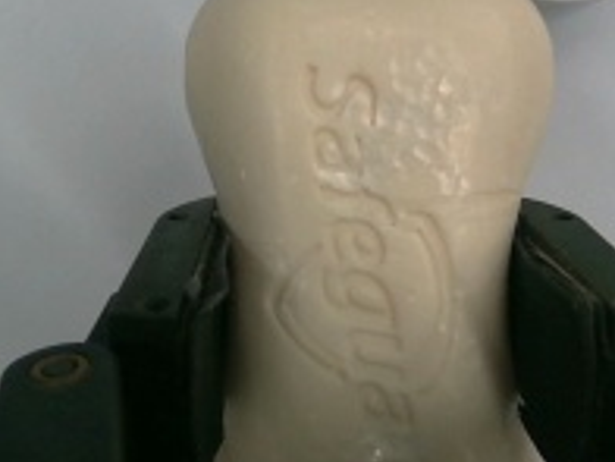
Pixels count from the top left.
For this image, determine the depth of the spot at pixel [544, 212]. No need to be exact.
Around 4 inches
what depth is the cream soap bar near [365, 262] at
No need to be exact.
Around 3 inches
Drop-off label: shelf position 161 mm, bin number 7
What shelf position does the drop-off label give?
161 mm
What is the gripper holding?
A cream bar of soap
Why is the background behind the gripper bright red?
It isn't red; it's pale grey
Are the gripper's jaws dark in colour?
Yes, they are dark
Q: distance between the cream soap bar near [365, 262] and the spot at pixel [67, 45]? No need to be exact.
Around 6 inches
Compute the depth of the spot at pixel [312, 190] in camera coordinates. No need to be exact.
Around 3 inches
